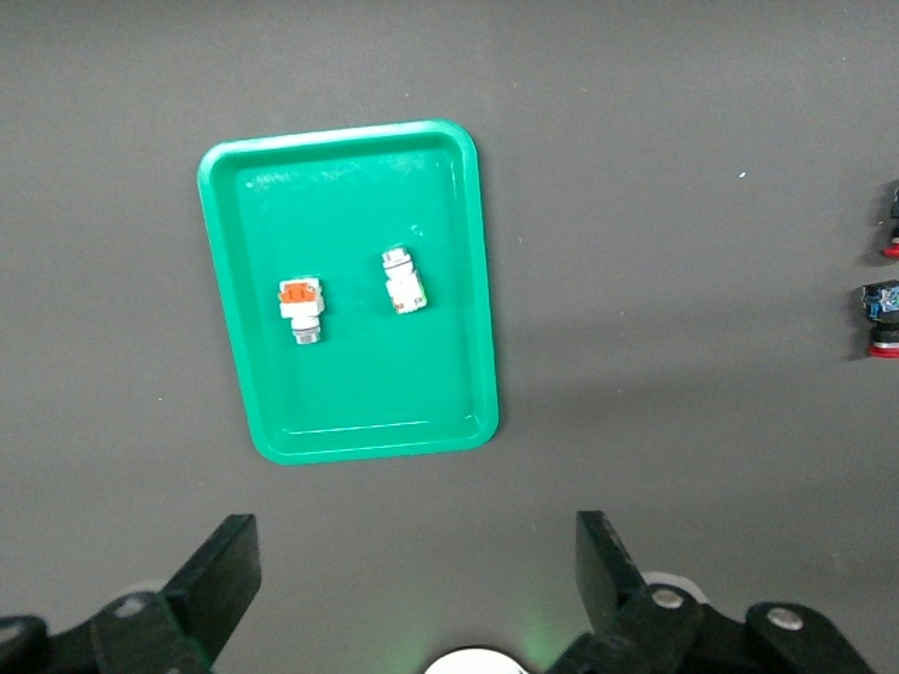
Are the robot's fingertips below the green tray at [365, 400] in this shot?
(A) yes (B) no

(A)

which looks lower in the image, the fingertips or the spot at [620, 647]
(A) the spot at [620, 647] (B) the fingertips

(A)

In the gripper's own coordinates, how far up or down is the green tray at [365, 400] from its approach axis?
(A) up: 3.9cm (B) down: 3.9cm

(B)

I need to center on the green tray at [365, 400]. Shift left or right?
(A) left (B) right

(A)

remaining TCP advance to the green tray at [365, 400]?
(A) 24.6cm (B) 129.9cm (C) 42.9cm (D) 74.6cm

(C)

